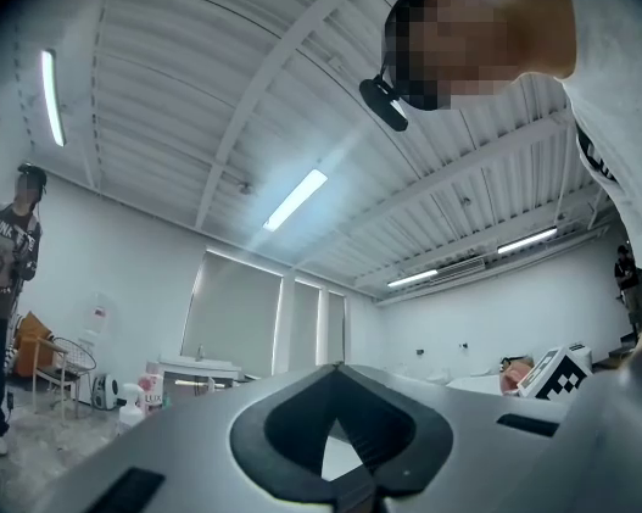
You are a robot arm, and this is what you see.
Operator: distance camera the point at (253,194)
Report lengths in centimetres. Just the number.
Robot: 237.2
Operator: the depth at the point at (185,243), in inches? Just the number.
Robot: 107.3
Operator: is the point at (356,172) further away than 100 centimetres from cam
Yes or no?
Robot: Yes.
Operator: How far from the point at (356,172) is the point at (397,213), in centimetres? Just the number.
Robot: 95.6
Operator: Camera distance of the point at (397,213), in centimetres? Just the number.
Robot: 254.1
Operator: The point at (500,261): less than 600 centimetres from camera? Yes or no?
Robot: Yes.
